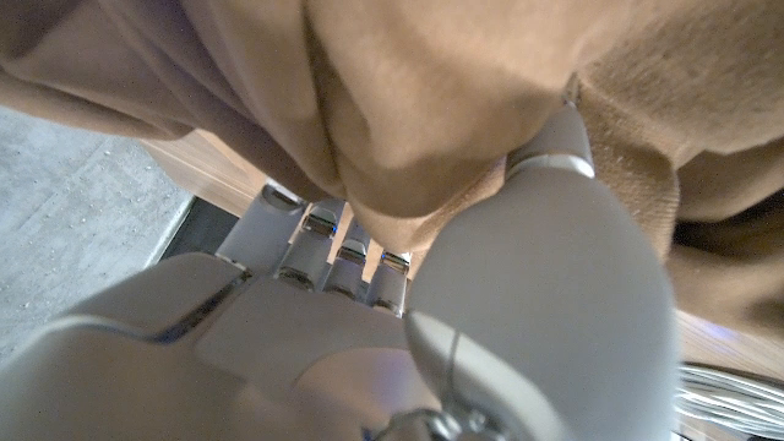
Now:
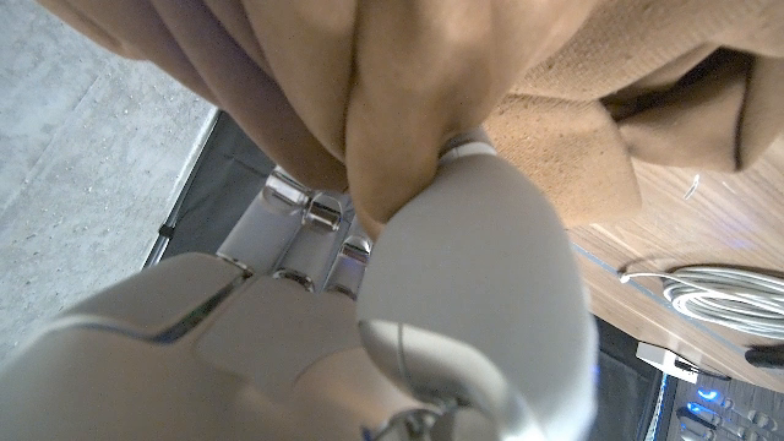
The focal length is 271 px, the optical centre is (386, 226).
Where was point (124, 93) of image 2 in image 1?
[83, 204]
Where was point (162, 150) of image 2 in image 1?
[123, 249]
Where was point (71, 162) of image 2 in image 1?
[7, 281]
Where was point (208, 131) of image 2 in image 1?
[179, 223]
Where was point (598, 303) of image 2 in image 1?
hidden
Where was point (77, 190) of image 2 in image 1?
[10, 309]
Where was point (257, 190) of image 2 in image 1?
hidden
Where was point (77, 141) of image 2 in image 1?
[19, 259]
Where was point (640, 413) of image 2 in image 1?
out of view
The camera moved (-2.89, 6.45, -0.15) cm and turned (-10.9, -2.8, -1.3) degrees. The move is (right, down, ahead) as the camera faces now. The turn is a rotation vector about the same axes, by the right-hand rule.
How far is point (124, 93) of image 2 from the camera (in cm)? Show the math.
Same point in image 1: (83, 204)
Lens distortion: small, but non-square pixels can throw off triangulation
Depth by eye ≈ 38.9 cm
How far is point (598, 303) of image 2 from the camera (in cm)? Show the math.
Same point in image 1: hidden, so can't triangulate
Depth by eye ≈ 68.7 cm
